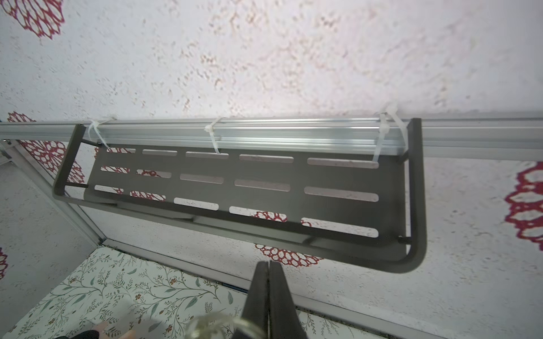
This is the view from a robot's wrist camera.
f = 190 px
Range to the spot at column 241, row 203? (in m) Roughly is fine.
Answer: 0.24 m
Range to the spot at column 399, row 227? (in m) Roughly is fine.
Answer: 0.18 m
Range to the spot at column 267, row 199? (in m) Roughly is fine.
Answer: 0.23 m
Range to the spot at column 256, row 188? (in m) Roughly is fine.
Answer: 0.24 m
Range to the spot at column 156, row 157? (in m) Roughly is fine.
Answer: 0.30 m
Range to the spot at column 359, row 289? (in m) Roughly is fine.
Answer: 0.41 m
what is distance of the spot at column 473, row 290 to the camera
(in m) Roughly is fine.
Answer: 0.31 m
